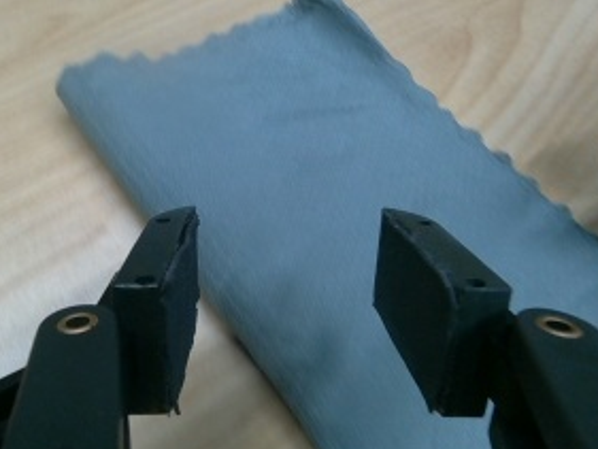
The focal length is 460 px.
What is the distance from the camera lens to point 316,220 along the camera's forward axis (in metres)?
0.145

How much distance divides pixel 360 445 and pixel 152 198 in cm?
8.6

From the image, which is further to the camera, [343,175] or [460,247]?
[343,175]

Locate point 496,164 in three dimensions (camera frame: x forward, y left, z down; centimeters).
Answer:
(17.7, -7.1, -2.2)

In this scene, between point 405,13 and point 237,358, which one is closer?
point 237,358

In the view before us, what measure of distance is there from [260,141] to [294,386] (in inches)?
3.26

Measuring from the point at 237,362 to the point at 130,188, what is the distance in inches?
2.45

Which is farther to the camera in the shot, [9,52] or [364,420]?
[9,52]

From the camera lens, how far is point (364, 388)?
10.9 centimetres

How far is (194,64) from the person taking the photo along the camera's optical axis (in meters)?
0.174

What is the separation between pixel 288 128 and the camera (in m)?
0.166

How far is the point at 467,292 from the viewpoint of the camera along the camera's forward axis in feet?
0.233

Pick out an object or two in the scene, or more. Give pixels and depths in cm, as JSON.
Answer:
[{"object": "cloth", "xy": [469, 196], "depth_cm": 16.7}]

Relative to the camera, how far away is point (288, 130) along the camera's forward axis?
0.543ft

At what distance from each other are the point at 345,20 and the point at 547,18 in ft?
0.362

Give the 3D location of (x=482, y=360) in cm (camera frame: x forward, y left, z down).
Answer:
(7.4, -2.7, 2.1)

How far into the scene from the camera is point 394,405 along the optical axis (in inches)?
4.24

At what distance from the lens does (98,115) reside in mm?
146
